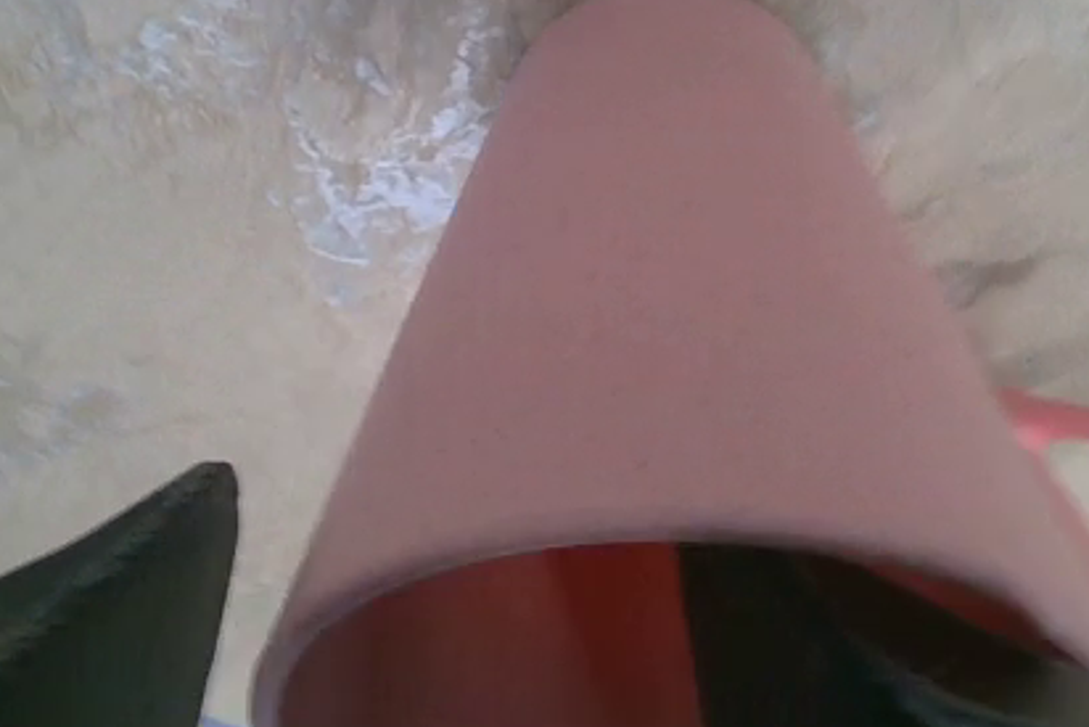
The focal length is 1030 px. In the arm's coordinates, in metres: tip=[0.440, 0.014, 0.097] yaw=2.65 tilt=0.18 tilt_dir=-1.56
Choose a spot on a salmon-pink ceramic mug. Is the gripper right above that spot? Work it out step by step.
Salmon-pink ceramic mug: pixel (677, 334)
Going straight down, the gripper lands at: (503, 181)
Offset right in the image ≈ 0.025 m
Offset up in the image ≈ 0.052 m (measured in the arm's xy plane; from this camera angle, the point appears below the landing spot)
Image right, in the arm's axes = (cos(yaw), sin(yaw)) = (cos(2.65), sin(2.65)) = (-0.882, 0.472)
Image up, in the arm's axes = (-sin(yaw), cos(yaw)) = (-0.472, -0.882)
Move = offset right × image right + offset up × image up = 0.025 × (-0.882, 0.472) + 0.052 × (-0.472, -0.882) = (-0.047, -0.034) m
New position = tip + move = (0.440, 0.014) + (-0.047, -0.034) = (0.393, -0.020) m
Length of the move = √((-0.047)² + (-0.034)²) = 0.058 m
Lined up (within 0.02 m)? 0.058 ≥ 0.02, so no
